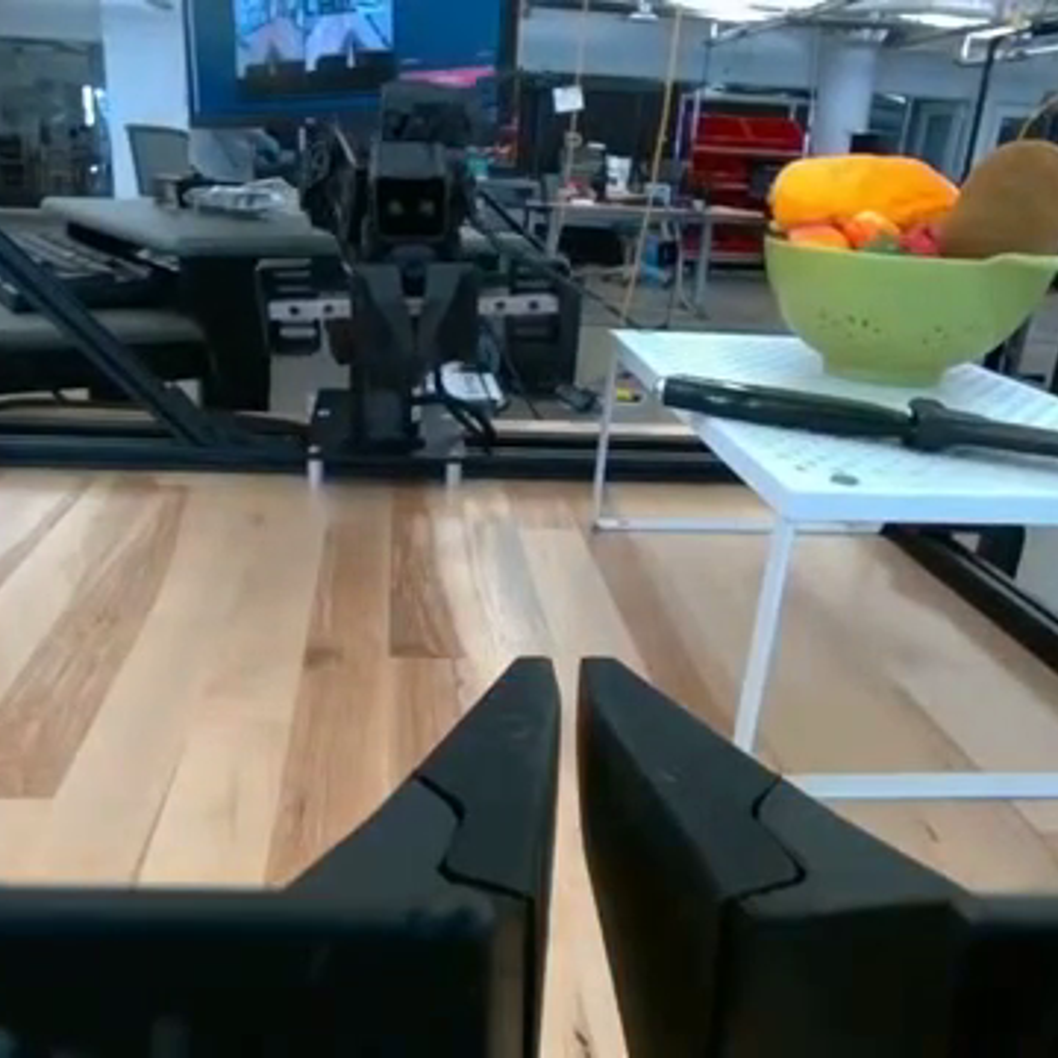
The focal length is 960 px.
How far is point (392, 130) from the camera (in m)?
0.571
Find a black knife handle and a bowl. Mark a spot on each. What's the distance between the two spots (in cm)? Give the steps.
Black knife handle: pixel (742, 401), depth ≈ 43.3 cm
Bowl: pixel (897, 312), depth ≈ 47.2 cm
Gap in the image plane ≈ 10.2 cm
Depth gap = 47.2 - 43.3 = 3.9 cm
Total distance = sqrt(gap in the image plane^2 + depth gap^2) = sqrt(10.2^2 + 3.9^2) = 10.9 cm
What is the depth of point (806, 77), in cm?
447.8
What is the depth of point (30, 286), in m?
0.678
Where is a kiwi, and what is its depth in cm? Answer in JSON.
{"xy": [1021, 195], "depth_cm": 45.0}
